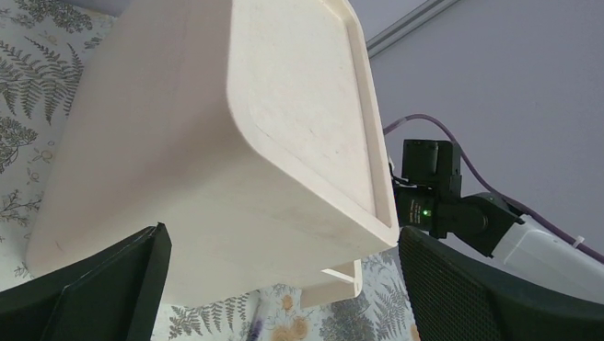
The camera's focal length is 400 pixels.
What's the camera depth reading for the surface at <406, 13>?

About 80.8 centimetres.

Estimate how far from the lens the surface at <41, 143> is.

That's 37.5 centimetres.

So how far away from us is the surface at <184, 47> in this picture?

Close to 23.0 centimetres.

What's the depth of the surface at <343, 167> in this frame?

Close to 30.1 centimetres.

